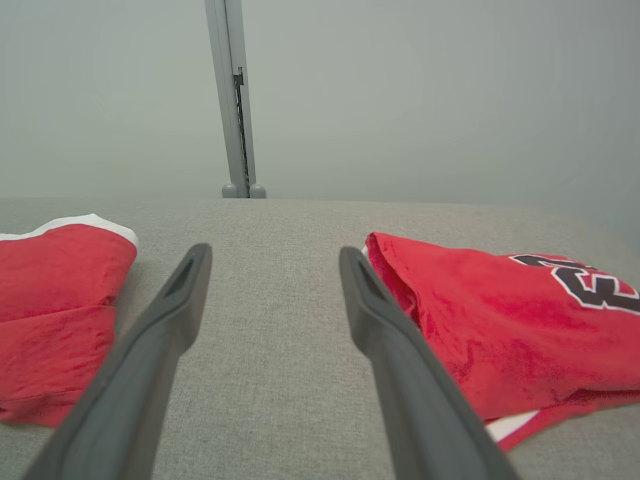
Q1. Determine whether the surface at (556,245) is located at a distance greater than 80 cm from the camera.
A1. No

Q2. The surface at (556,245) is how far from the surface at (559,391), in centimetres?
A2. 23.9 cm

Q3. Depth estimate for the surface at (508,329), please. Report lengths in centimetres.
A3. 23.9 cm

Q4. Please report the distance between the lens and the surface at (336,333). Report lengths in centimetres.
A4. 27.1 cm

